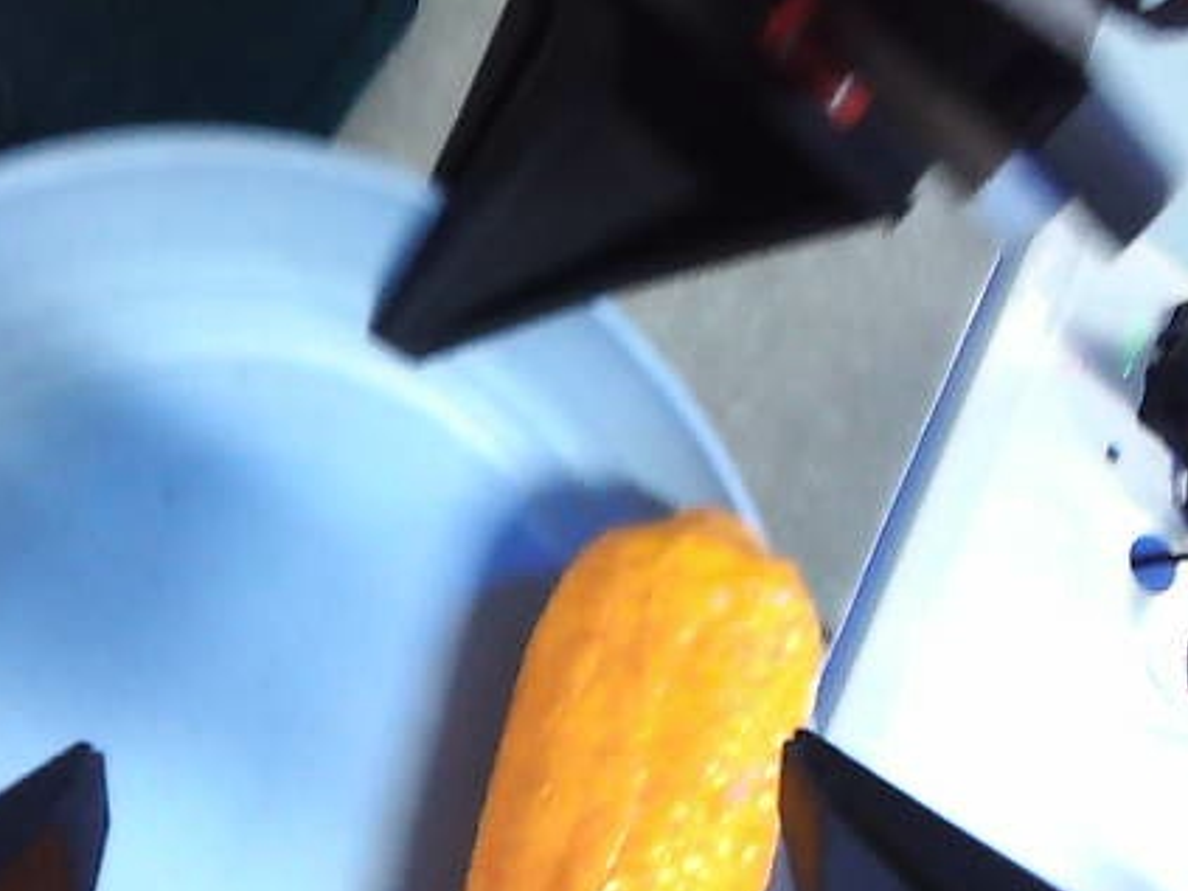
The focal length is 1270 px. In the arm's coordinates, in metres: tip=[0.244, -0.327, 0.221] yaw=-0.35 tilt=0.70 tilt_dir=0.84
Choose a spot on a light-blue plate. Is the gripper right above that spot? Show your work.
Light-blue plate: pixel (54, 462)
Spot straight below the gripper: (275, 803)
Offset right in the picture ~ -0.041 m
Offset up in the picture ~ 0.057 m
Picture right, in the arm's axes = (cos(yaw), sin(yaw)) = (cos(-0.35), sin(-0.35)) = (0.939, -0.343)
Picture up, in the arm's axes = (-sin(yaw), cos(yaw)) = (0.343, 0.939)
Move = offset right * picture right + offset up * picture up = -0.041 * (0.939, -0.343) + 0.057 * (0.343, 0.939) = (-0.019, 0.068) m
Target = tip + move = (0.244, -0.327) + (-0.019, 0.068) = (0.225, -0.259) m
Length of the move = sqrt((-0.019)**2 + 0.068**2) = 0.071 m
Lined up (within 0.02 m)? 0.071 >= 0.02, so no
